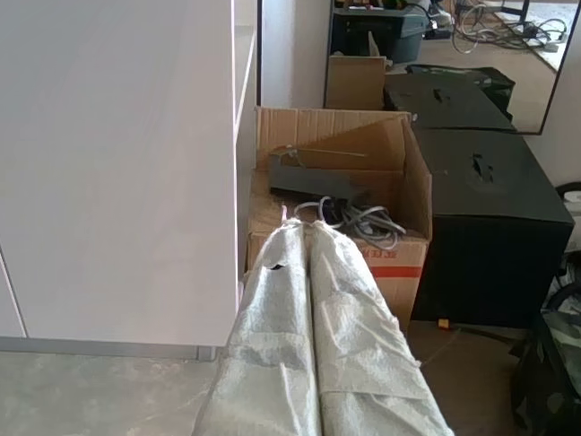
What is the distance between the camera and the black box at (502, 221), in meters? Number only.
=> 1.007
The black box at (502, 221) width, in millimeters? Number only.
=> 234
